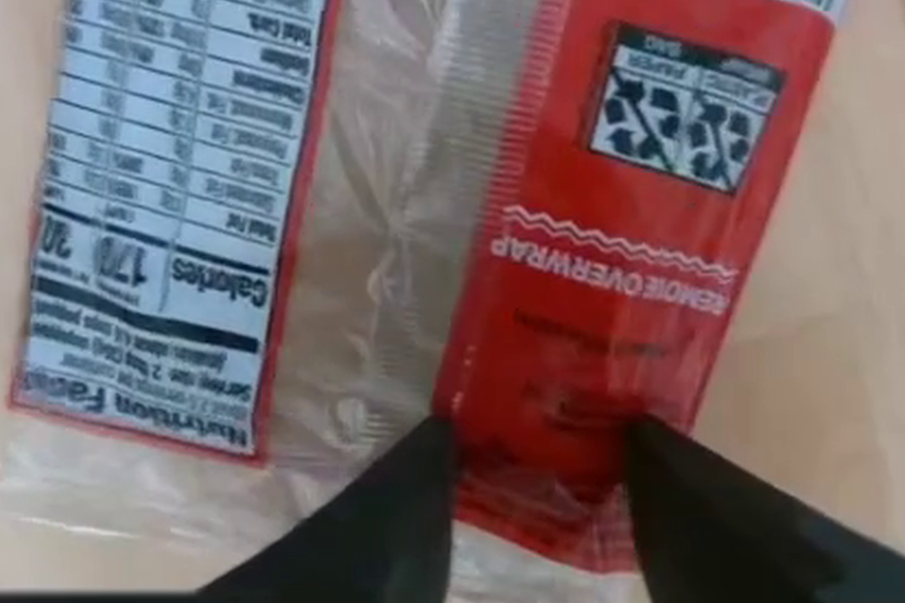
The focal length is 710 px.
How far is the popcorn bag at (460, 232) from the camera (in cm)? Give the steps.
Physical span ~ 10.2 cm
Endpoints: (45, 169), (743, 275)
Span in pixels = sqrt((743 - 45)**2 + (275 - 169)**2) = 706 px
Depth = focal length * physical span / span in pixels = 710 * 10.2 / 706 = 10.3 cm
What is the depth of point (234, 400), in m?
0.111
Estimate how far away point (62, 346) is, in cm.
11.1
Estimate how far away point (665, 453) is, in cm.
9.1
